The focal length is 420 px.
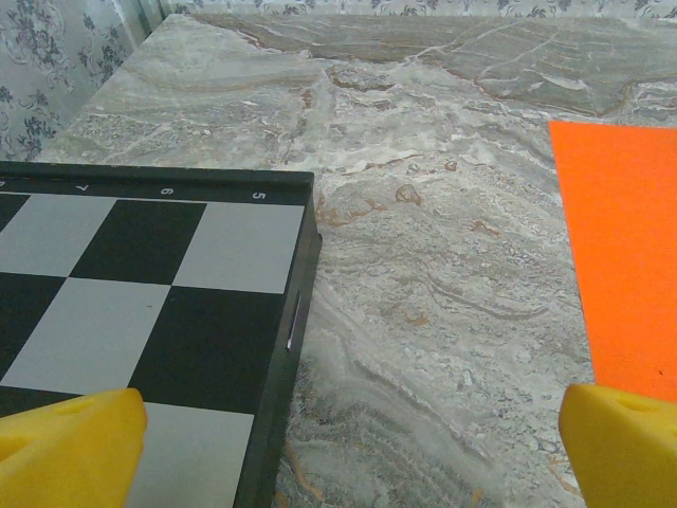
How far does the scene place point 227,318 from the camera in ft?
0.442

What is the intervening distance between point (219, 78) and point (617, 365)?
1.000 feet

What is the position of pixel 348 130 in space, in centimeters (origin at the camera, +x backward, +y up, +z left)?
(-26.0, 7.8, -0.3)

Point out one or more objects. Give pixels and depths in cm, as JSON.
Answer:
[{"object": "orange sheet", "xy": [624, 265], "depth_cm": 18.7}]

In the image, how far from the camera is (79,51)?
1.159 feet

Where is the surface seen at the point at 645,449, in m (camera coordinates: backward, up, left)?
(-0.067, -0.032, -0.050)

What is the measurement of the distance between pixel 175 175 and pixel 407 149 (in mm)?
133

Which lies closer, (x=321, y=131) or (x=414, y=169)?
(x=414, y=169)

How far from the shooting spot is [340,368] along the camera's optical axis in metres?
0.165

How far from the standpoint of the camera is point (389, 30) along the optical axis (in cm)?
34.3

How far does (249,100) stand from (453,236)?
178mm

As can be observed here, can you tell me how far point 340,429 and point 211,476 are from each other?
2.20 inches

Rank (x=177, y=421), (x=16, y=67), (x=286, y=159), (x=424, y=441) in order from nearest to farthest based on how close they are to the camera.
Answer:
(x=177, y=421) → (x=424, y=441) → (x=286, y=159) → (x=16, y=67)

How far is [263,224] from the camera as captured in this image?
0.520 feet

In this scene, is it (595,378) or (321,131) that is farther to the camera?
(321,131)

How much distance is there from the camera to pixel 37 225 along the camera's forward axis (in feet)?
0.540

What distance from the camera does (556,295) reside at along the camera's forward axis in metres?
0.180

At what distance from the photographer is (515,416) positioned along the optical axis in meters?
0.150
